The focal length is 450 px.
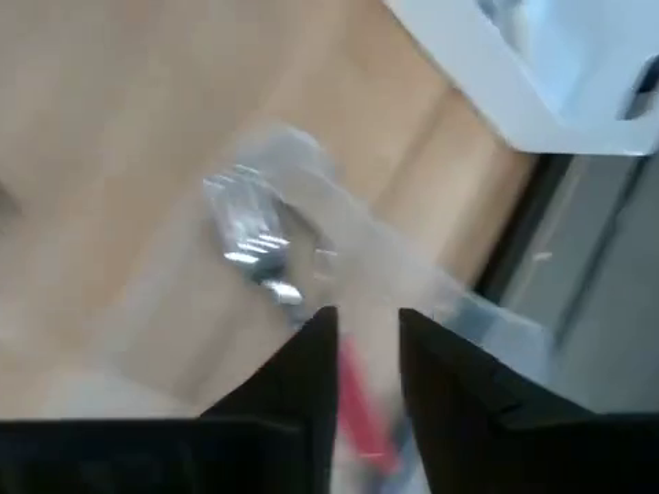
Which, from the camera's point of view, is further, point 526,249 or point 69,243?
point 526,249

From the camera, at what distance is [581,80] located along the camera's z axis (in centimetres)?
32.4

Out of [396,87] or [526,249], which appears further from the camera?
[526,249]

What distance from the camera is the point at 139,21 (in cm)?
20.8

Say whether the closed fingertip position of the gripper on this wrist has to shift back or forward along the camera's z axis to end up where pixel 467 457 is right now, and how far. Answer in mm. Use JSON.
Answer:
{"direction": "back", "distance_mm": 43}

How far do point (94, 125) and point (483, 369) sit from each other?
20.2 centimetres

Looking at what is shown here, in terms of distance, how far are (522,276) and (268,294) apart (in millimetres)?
183

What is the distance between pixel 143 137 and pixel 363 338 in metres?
0.17

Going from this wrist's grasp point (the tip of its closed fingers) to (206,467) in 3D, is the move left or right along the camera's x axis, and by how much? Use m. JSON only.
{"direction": "left", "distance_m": 0.021}

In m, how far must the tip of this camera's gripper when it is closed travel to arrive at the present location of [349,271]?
0.16

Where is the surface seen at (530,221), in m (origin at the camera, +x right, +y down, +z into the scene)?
(0.141, -0.018, 0.313)

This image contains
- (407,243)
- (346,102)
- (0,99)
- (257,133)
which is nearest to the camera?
(0,99)

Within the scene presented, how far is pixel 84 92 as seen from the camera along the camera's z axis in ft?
0.66

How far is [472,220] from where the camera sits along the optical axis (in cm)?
30.9

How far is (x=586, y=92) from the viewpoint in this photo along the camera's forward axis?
1.026ft

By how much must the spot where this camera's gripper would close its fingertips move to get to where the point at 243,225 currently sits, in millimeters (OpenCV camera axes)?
(-57, -30, 129)

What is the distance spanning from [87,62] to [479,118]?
0.24 metres

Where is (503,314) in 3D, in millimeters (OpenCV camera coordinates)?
(120, 47, 307)

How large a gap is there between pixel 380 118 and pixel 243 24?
93 mm

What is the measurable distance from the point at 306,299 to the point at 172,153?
10.7 cm

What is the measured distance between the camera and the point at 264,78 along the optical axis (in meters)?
0.24

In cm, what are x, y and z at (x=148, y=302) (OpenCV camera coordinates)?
(-8.9, 2.8, 22.1)

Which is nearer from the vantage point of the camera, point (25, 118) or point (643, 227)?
point (25, 118)

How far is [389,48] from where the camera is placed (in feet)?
0.88

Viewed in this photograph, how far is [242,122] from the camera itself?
0.23 metres

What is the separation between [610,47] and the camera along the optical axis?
1.033ft

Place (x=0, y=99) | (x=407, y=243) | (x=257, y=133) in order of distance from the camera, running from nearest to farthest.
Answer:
(x=0, y=99) < (x=257, y=133) < (x=407, y=243)
